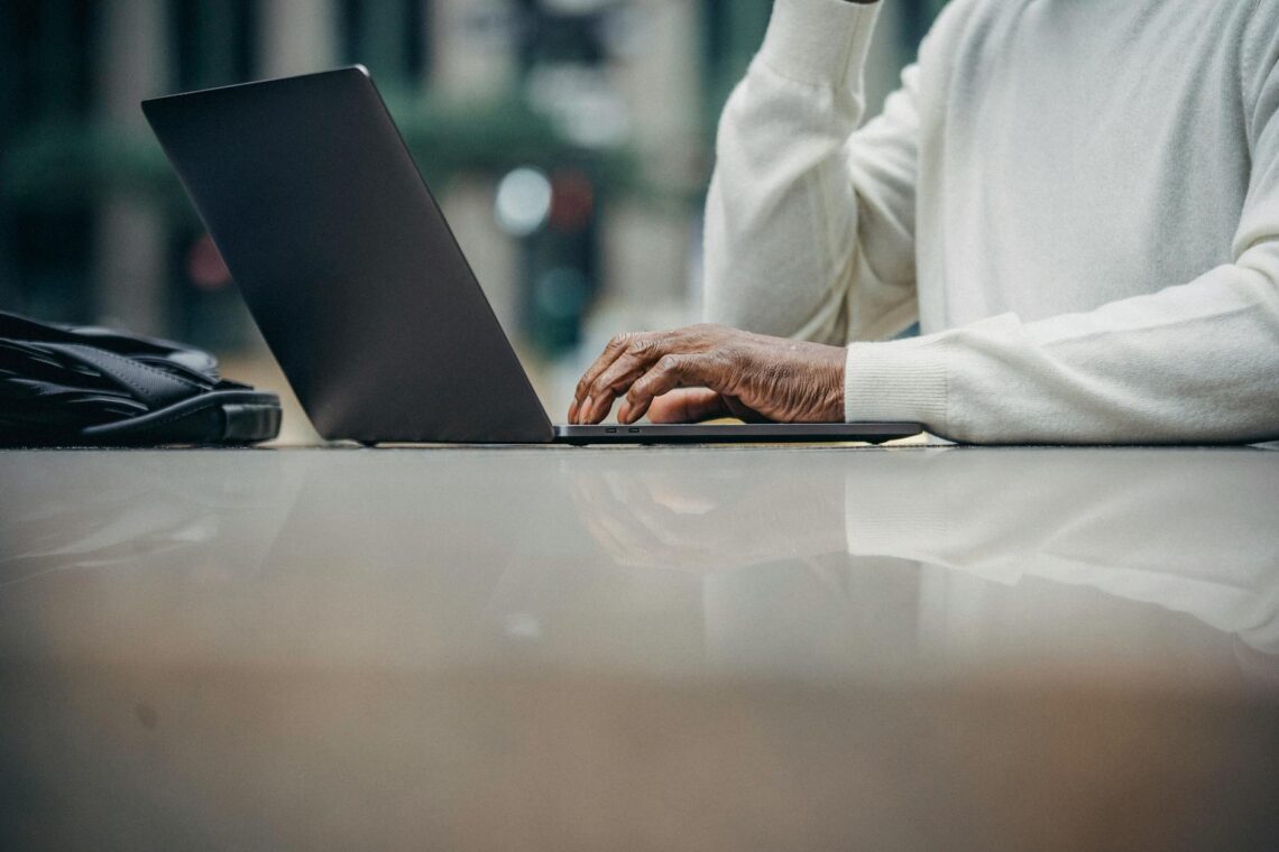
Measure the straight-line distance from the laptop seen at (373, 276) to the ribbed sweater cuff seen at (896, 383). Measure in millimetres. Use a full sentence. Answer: Going straight from the laptop seen at (373, 276) to the ribbed sweater cuff seen at (896, 383) covers 315 mm.
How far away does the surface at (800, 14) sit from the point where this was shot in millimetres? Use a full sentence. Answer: Judging by eye, the surface at (800, 14) is 1062 mm from the camera.
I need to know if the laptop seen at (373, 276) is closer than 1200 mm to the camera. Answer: yep
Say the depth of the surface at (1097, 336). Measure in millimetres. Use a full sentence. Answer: The distance from the camera to the surface at (1097, 336) is 715 mm.
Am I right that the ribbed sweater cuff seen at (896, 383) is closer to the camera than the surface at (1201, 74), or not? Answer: yep
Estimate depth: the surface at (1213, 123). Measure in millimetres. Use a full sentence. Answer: Relative to the camera, the surface at (1213, 123) sits at a depth of 926 mm.
